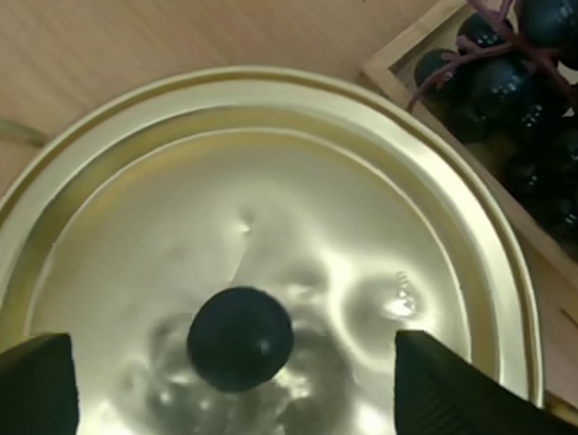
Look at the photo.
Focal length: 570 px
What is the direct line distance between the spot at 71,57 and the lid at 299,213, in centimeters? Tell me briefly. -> The distance of the spot at 71,57 from the lid at 299,213 is about 15.3 centimeters.
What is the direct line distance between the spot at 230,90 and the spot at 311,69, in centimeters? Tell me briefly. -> The distance of the spot at 230,90 from the spot at 311,69 is about 8.9 centimeters.
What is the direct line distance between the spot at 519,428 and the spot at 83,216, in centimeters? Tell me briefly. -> The distance of the spot at 519,428 from the spot at 83,216 is about 14.1 centimeters.
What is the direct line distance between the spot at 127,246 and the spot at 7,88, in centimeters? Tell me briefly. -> The distance of the spot at 127,246 from the spot at 7,88 is about 13.4 centimeters.
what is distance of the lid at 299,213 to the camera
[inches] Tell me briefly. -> The distance from the camera to the lid at 299,213 is 6.8 inches.
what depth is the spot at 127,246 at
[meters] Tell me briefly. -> In this image, the depth of the spot at 127,246 is roughly 0.172 meters.
